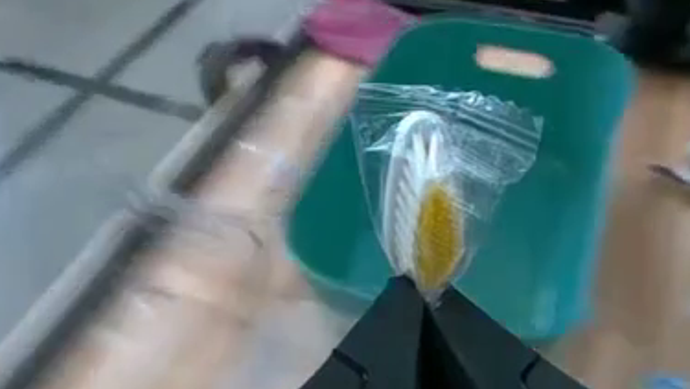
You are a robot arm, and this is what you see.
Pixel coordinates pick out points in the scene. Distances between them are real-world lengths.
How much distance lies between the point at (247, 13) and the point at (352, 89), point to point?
196.2 cm

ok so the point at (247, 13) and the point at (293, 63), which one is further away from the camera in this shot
the point at (247, 13)

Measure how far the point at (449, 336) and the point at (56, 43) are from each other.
271.0 cm

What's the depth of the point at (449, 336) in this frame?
8.0 cm

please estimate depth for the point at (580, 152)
50.8 cm

